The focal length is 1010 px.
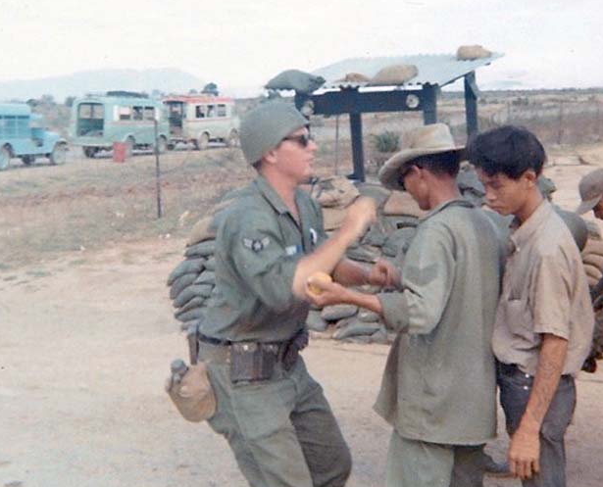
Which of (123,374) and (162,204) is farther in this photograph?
(162,204)

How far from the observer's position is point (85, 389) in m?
6.70

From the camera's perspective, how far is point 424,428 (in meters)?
3.16

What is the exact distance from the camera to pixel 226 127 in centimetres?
3444

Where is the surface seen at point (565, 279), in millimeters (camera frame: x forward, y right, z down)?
(3091, 805, 111)

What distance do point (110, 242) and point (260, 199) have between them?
438 inches

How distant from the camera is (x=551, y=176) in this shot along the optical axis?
67.0 feet

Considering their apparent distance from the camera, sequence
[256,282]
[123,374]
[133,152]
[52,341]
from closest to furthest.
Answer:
1. [256,282]
2. [123,374]
3. [52,341]
4. [133,152]

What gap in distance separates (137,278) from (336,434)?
26.3 feet

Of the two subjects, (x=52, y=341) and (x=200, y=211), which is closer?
(x=52, y=341)

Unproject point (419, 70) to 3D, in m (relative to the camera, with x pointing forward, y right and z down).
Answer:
(8.83, 1.03, -1.52)

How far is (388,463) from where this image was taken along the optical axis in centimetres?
332

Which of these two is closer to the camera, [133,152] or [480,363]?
[480,363]

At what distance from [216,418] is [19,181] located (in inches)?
785

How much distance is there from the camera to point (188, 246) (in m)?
8.16

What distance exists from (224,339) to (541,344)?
1038 mm

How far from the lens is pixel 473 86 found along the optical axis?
29.2 ft

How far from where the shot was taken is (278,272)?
3.10 m

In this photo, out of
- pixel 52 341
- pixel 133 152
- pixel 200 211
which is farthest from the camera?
pixel 133 152

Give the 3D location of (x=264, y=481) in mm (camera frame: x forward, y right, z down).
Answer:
(3366, -123, 789)

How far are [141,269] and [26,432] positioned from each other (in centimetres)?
628

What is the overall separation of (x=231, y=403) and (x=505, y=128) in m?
1.28

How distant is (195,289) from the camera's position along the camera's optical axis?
8.01m
